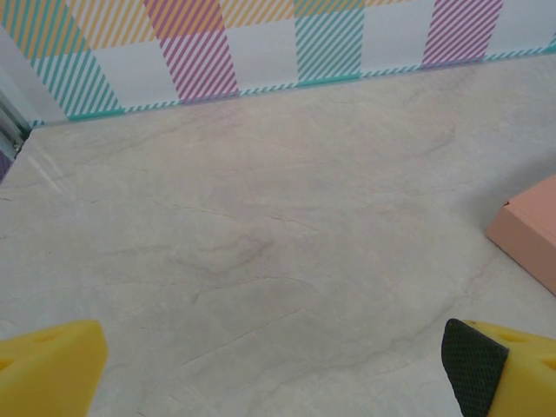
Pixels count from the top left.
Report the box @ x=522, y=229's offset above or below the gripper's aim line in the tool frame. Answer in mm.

Go 53 millimeters down.

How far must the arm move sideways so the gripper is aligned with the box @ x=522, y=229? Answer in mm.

Close to 188 millimeters to the right.

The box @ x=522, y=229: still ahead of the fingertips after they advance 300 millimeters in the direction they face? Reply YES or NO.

NO.

